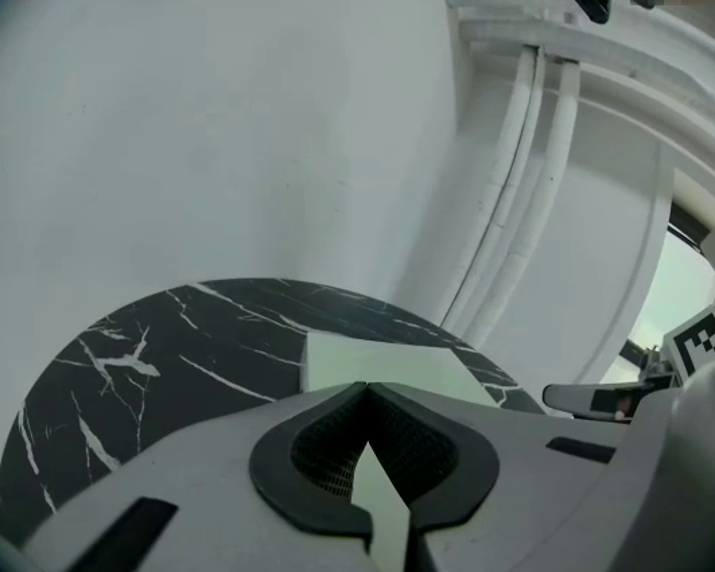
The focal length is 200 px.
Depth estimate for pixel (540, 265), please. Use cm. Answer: Pixel (540, 265) sits about 68.4 centimetres away.
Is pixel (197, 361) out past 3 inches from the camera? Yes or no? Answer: Yes
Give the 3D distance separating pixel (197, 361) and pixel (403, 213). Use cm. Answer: Looks like 80.3 centimetres.
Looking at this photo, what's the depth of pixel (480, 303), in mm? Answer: 694 millimetres or so.
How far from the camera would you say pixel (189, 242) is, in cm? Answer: Depth: 31.2 centimetres.
